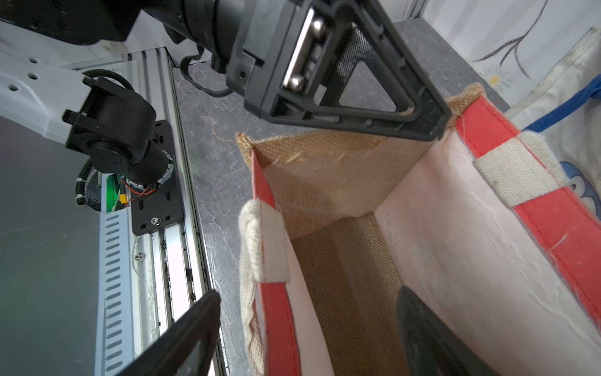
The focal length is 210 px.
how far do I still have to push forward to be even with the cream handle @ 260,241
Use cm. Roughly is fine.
2 centimetres

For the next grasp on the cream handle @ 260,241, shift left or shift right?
left

